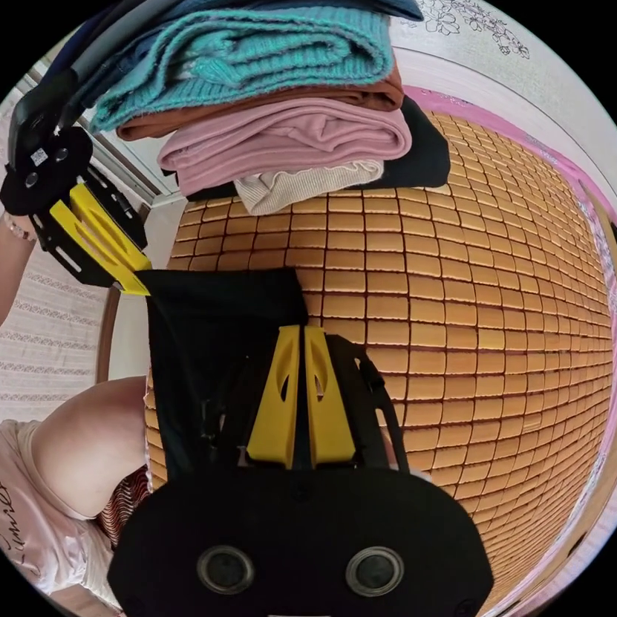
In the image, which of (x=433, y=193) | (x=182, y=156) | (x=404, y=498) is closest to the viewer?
(x=404, y=498)

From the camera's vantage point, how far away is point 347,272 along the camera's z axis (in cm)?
24.3

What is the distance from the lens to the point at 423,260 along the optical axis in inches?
9.35

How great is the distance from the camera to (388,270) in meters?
0.24

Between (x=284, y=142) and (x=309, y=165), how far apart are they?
1.62 inches

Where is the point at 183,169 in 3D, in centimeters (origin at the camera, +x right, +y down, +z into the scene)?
(-16.5, -19.0, 21.6)

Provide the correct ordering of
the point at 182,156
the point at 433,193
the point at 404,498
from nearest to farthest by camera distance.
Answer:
the point at 404,498
the point at 182,156
the point at 433,193

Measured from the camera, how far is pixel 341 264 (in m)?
0.25

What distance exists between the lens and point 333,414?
0.07 meters

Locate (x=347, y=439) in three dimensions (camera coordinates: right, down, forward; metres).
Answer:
(0.013, 0.042, 0.058)

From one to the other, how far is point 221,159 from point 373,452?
30.7 cm

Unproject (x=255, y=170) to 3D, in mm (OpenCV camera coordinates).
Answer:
(-63, -169, 221)

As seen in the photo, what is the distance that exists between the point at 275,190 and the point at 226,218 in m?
0.09

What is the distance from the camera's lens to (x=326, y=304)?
237mm

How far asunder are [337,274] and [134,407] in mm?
409

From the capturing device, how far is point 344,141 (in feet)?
0.62

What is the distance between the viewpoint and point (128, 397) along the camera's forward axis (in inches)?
10.80

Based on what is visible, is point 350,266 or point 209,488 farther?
point 350,266

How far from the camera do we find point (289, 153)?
0.21m

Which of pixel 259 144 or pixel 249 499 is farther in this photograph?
pixel 259 144

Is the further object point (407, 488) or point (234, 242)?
point (234, 242)

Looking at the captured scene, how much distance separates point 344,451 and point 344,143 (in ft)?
0.88

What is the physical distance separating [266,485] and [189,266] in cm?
30.3
